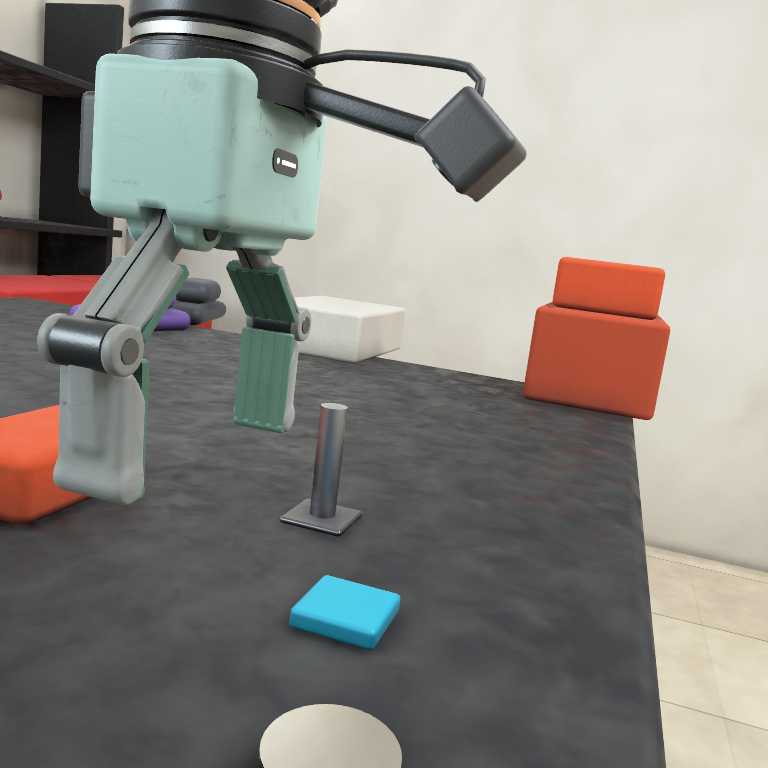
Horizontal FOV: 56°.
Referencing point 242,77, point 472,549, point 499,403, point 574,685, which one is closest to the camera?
point 242,77

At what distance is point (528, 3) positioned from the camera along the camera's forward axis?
2.440 meters

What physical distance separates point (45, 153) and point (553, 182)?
5.837 feet

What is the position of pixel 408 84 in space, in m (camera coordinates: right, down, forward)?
(0.089, -1.086, 2.603)

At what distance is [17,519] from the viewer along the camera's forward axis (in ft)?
1.547

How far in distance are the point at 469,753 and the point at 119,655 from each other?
17.3 centimetres

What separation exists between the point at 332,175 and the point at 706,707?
2107 millimetres

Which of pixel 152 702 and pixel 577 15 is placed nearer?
pixel 152 702

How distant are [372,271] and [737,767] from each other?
1.927 m

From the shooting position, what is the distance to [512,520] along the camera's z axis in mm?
601

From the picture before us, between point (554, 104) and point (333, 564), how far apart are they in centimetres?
233.9

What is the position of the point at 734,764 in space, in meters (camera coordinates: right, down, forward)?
(0.705, 0.766, 1.444)

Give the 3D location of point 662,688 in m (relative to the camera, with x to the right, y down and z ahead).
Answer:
(0.653, 0.714, 1.683)

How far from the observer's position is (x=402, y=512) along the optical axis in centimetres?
58.8

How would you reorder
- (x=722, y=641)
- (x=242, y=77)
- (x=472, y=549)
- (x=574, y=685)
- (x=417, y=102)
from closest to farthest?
(x=242, y=77) → (x=574, y=685) → (x=472, y=549) → (x=722, y=641) → (x=417, y=102)

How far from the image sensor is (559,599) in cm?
46.8

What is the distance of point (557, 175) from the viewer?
2490 mm

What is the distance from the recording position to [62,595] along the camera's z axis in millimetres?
399

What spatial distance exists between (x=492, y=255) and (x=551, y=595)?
222.7 centimetres

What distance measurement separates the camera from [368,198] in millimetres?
2710

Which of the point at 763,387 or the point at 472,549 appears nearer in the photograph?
the point at 472,549

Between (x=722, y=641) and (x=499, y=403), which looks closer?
(x=499, y=403)

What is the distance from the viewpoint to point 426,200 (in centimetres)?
264.3
